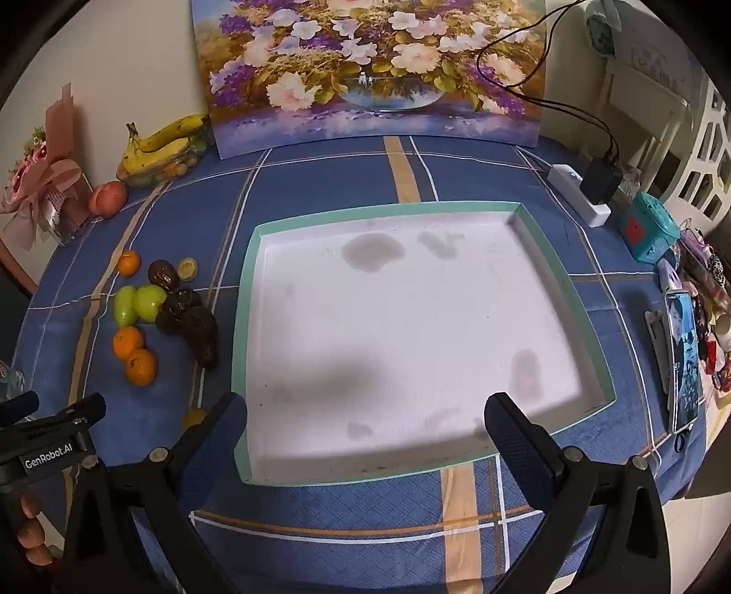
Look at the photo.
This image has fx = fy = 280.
Query: Does the spot at [277, 437] fall at a range of less than 41 cm from the camera? Format: JSON
Result: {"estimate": true}
Query: Distance from camera: which is greater, the spot at [273, 187] or the spot at [450, 450]? Format: JSON
Result: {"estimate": "spot at [273, 187]"}
Query: Looking at this photo, what's the depth of the spot at [476, 291] (cm)? Format: JSON
Result: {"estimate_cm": 24.0}
Query: Between the spot at [388, 391] and the spot at [375, 293], which is nearer the lens? Format: JSON
Result: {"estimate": "spot at [388, 391]"}
